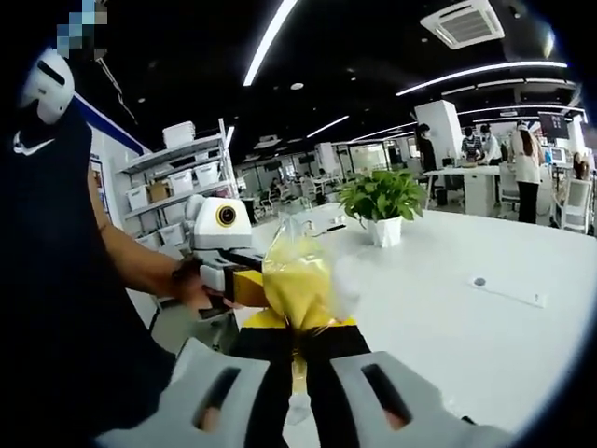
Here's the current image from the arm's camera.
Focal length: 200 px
the point at x=413, y=228 range from camera ... 87 cm
estimated depth of the point at x=422, y=241 ... 72 cm
farther item, the point at x=408, y=144 vs the point at x=421, y=287 ... the point at x=408, y=144
distant one of the point at x=151, y=332, the point at x=438, y=120 ... the point at x=438, y=120
measured distance the point at x=413, y=228 to the point at x=438, y=120 ... 476 cm
